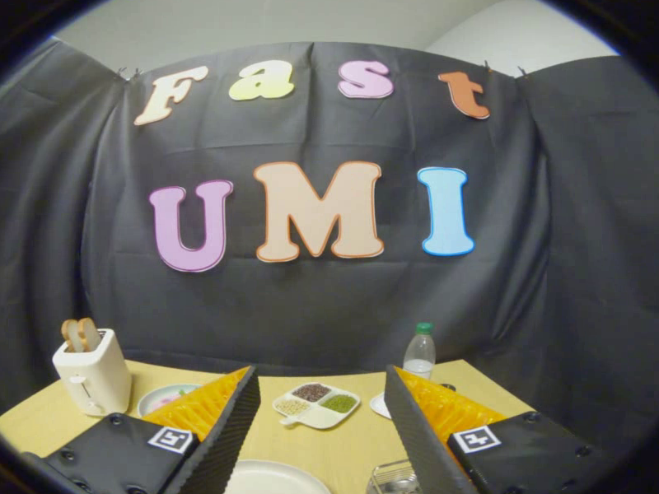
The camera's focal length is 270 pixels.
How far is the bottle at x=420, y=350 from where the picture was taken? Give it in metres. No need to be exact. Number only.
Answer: 0.47
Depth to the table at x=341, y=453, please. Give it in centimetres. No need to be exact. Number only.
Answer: 32
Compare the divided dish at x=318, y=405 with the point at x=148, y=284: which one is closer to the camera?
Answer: divided dish at x=318, y=405
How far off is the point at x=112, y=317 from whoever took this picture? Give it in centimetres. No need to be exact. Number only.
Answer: 67
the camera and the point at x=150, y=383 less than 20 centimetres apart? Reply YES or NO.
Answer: NO.
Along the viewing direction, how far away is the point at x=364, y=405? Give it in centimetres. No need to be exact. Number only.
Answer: 48
